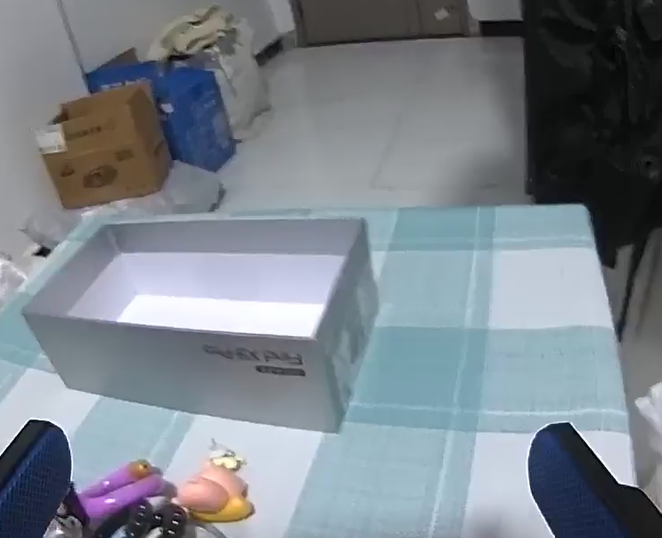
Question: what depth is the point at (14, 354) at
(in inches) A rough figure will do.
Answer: 14 in

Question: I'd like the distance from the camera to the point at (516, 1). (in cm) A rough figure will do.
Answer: 216 cm

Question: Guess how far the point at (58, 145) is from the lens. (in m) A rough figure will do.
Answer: 1.12 m

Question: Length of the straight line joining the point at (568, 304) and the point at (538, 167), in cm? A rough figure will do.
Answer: 30 cm

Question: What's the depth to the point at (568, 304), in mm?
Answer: 298 mm

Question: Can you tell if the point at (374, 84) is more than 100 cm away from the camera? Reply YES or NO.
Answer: YES

